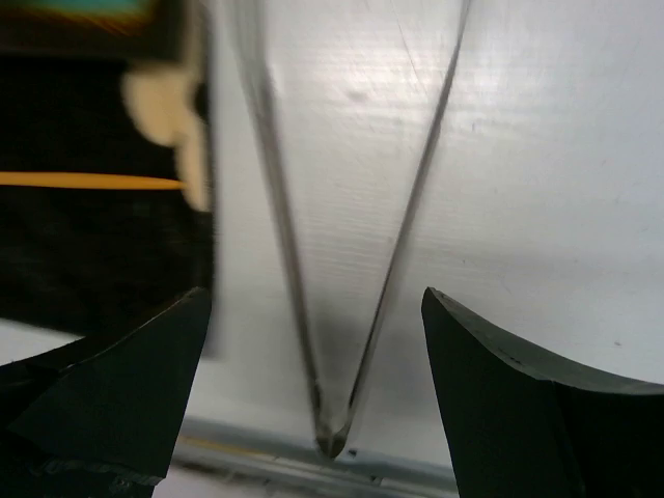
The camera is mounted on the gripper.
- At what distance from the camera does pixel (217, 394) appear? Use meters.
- 0.27 meters
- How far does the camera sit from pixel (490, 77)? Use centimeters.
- 20 centimeters
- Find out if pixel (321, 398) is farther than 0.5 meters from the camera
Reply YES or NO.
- NO
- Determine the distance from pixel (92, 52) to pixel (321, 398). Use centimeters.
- 23 centimeters
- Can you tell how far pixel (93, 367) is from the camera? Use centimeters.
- 8 centimeters
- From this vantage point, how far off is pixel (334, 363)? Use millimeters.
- 246 millimeters
